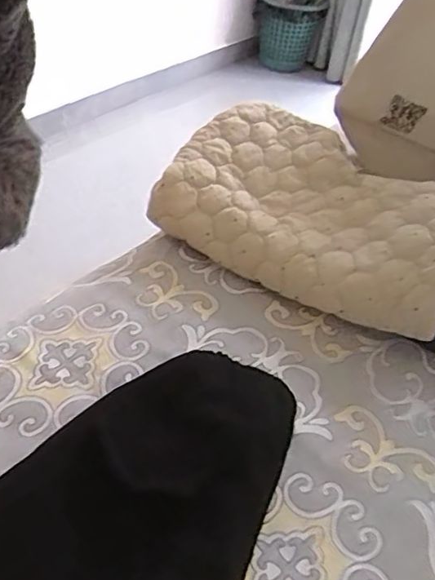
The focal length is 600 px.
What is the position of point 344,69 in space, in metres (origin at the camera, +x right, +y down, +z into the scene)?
(0.470, -0.827, 2.277)

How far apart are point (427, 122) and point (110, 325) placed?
1.973ft

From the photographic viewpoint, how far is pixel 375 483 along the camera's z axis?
0.553 meters

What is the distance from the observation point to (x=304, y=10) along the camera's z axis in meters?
2.133

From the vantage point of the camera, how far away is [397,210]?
0.704 meters

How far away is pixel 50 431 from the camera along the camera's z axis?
54.0 cm

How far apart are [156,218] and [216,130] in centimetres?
14.1

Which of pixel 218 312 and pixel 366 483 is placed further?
pixel 218 312

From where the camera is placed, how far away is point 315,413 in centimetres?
59.7

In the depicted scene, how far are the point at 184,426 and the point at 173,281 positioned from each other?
0.248 metres

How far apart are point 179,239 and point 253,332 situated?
0.559 ft

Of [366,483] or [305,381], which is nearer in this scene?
[366,483]

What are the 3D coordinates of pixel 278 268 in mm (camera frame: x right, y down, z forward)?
(69, -24, 690)

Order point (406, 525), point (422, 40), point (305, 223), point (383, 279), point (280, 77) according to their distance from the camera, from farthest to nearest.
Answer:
point (280, 77) > point (422, 40) > point (305, 223) > point (383, 279) > point (406, 525)

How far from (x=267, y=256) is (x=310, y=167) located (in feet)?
0.565

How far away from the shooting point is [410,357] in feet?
2.246

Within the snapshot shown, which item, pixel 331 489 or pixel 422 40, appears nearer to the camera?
pixel 331 489

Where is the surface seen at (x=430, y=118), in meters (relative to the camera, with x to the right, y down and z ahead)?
(0.321, -0.261, 0.934)

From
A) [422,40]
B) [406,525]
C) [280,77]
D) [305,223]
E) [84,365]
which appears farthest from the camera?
[280,77]

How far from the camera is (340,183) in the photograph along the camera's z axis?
785 mm

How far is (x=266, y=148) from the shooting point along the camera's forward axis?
2.580 feet

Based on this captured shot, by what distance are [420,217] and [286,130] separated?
0.236 m

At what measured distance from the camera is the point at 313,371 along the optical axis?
641 millimetres
